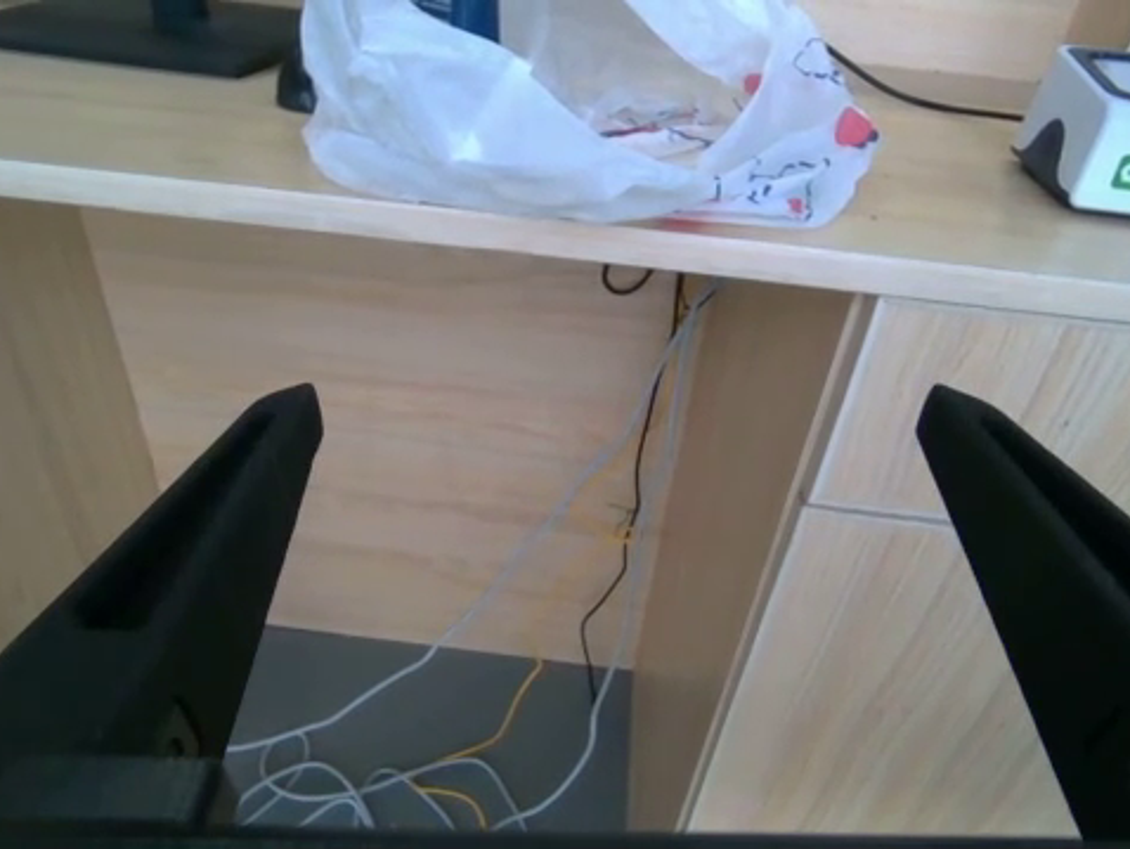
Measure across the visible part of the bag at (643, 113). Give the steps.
True span ~ 28.2 cm
Edge pixels: (315, 113), (864, 113)
Span in pixels = 864 - 315 = 549 px
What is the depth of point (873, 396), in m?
0.388
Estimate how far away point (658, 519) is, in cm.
104.4
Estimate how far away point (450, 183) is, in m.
0.325
